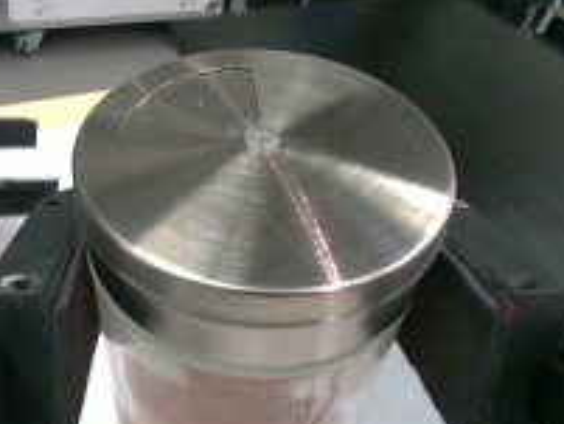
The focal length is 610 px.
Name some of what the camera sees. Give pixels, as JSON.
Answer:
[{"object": "lid", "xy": [262, 175]}, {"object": "jar", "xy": [253, 422]}]

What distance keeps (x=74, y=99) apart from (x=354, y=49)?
1.390ft

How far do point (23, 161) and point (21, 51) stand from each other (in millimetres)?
1538

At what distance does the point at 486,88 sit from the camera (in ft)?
1.048

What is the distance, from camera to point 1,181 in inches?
14.33

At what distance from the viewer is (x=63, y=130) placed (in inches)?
23.24

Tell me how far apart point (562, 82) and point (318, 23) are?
0.130 meters

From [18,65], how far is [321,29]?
174.9 cm

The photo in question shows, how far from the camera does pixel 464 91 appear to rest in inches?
12.38

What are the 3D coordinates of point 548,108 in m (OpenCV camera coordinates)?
(0.126, -0.050, 0.314)

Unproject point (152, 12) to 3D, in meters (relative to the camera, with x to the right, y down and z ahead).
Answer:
(-0.439, -0.680, 2.020)

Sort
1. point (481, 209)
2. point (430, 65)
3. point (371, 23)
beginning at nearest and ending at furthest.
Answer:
point (481, 209), point (430, 65), point (371, 23)

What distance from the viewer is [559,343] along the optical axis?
0.075 meters

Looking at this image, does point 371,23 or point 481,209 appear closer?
point 481,209

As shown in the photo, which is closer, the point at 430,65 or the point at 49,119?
the point at 430,65

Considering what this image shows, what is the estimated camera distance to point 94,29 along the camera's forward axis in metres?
2.072

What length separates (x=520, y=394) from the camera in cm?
7.6

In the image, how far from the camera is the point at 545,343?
0.074 meters
